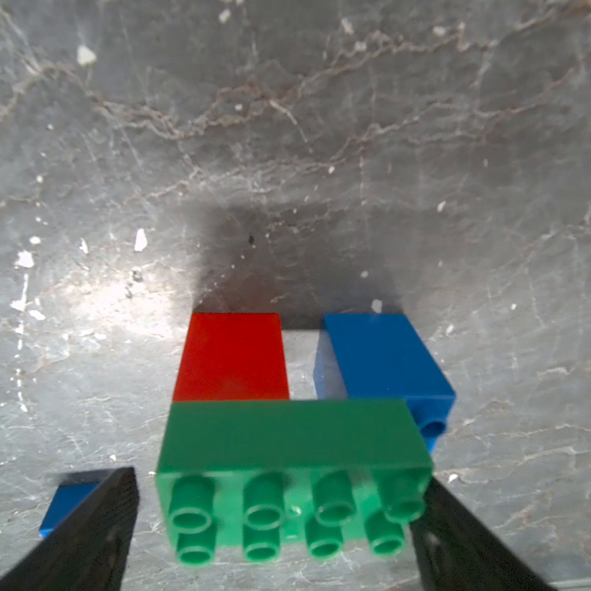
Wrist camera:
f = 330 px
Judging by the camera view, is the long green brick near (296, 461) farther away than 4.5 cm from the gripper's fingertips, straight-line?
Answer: nope
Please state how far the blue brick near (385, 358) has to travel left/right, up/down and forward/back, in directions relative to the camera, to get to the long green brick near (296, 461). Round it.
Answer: 3 cm to the left; 2 cm down; 3 cm back
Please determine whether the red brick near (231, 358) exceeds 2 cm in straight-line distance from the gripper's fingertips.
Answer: yep
